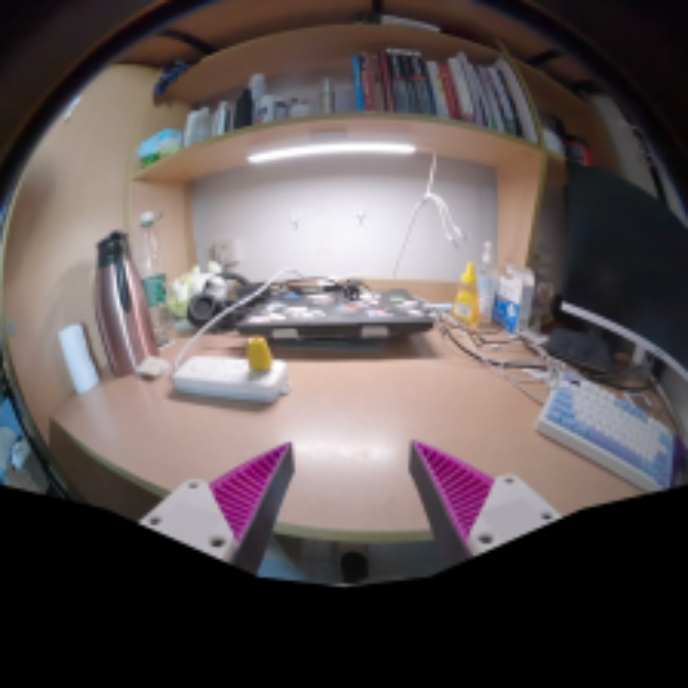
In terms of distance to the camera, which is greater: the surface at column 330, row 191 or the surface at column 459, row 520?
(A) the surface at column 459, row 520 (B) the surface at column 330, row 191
B

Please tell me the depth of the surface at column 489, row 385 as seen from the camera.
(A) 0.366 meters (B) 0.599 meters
A

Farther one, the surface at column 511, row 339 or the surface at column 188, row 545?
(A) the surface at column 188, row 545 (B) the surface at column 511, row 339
B

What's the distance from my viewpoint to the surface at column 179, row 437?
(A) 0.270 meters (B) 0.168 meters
A

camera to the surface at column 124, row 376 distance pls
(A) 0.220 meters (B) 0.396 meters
B

